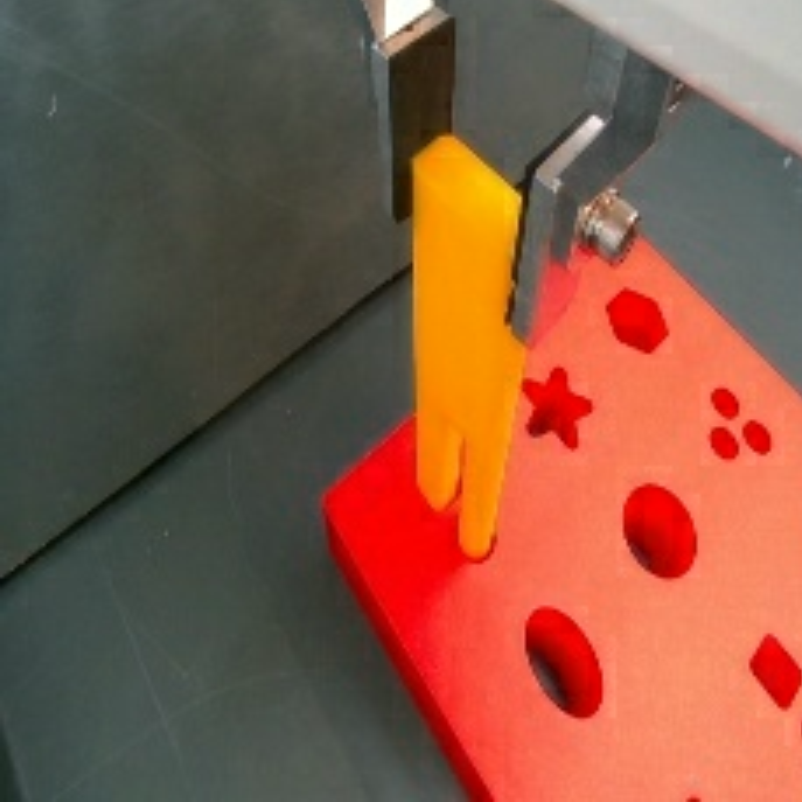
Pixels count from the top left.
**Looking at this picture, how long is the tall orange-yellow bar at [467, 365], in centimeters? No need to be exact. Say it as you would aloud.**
fourteen centimetres

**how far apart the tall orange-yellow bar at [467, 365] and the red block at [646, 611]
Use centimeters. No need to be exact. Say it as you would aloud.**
fourteen centimetres

